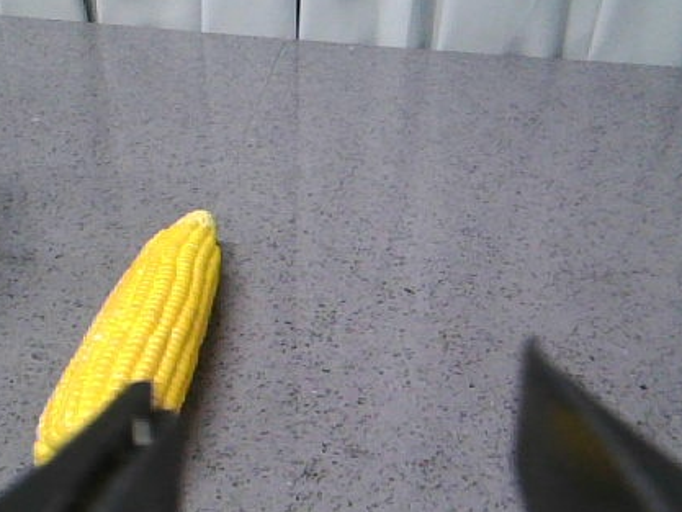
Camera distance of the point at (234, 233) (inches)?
approximately 19.2 inches
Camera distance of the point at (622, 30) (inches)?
approximately 28.3 inches
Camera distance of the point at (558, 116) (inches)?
approximately 25.2 inches
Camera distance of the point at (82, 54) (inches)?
approximately 27.2 inches
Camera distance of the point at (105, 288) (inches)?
approximately 17.3 inches
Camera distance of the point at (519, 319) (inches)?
approximately 17.1 inches
